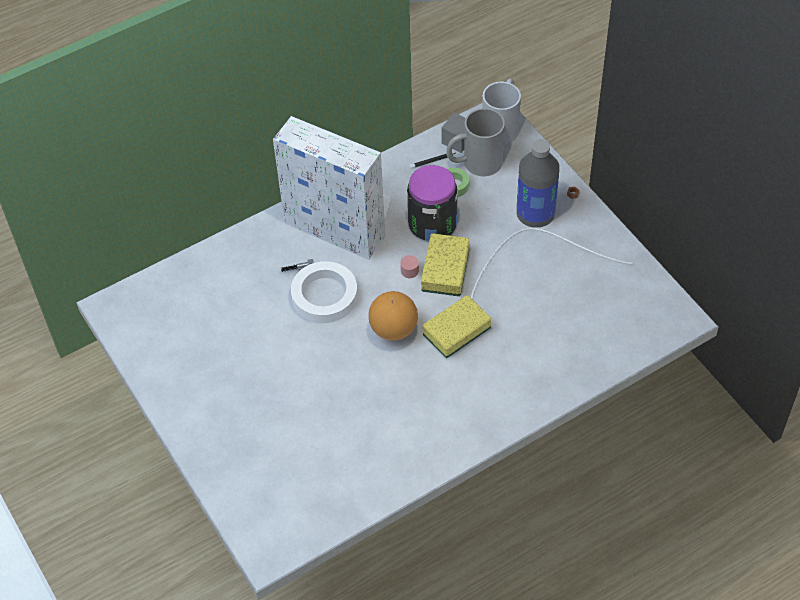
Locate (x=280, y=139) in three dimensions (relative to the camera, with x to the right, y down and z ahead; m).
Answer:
(-0.195, -0.262, 2.444)

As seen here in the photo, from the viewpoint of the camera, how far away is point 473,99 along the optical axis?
3611 millimetres

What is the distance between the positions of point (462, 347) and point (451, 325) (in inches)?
1.63

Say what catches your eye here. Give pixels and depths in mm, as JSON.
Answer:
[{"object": "sponge", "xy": [456, 326], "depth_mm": 2457}]

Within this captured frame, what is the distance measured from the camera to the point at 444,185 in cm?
252.0

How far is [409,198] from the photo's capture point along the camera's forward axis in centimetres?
253.3

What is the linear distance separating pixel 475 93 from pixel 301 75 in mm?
741

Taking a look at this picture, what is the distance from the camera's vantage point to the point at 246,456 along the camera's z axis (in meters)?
2.36

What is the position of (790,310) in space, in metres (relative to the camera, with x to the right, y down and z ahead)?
(0.718, 0.019, 2.750)

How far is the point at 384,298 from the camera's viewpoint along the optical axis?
2439mm

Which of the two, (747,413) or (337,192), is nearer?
(337,192)

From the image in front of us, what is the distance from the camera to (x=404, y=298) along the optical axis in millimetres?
2442

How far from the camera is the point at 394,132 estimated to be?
3.29 m

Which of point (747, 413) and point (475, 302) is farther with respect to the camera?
point (747, 413)

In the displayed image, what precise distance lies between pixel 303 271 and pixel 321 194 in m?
0.14

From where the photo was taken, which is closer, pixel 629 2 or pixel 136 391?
pixel 136 391

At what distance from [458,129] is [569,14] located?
1.20 meters

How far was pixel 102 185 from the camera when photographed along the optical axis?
2894 mm
